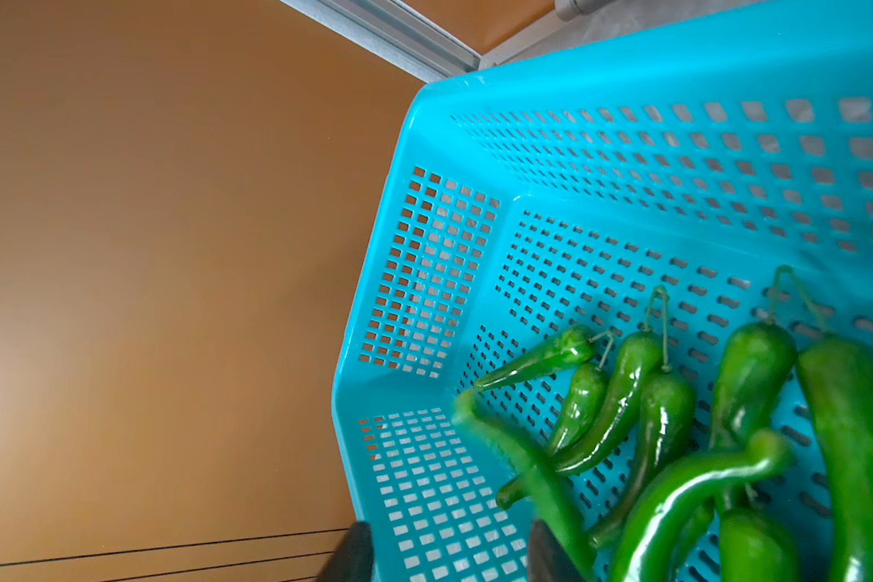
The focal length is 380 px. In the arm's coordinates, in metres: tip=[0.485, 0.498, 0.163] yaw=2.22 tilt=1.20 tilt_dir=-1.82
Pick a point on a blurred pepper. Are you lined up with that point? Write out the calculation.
Blurred pepper: pixel (527, 469)
Going straight down, the gripper lands at: (667, 523)
Offset right in the picture ≈ -0.080 m
Offset up in the picture ≈ 0.019 m
Picture right, in the arm's axes = (cos(yaw), sin(yaw)) = (cos(2.22), sin(2.22)) = (-0.605, 0.797)
Picture up, in the arm's axes = (-sin(yaw), cos(yaw)) = (-0.797, -0.605)
Move = offset right × picture right + offset up × picture up = -0.080 × (-0.605, 0.797) + 0.019 × (-0.797, -0.605) = (0.033, -0.075) m
New position = tip + move = (0.485, 0.498) + (0.033, -0.075) = (0.518, 0.423) m
Distance to move = √(0.033² + (-0.075)²) = 0.082 m
Lined up (within 0.02 m)? 0.082 ≥ 0.02, so no
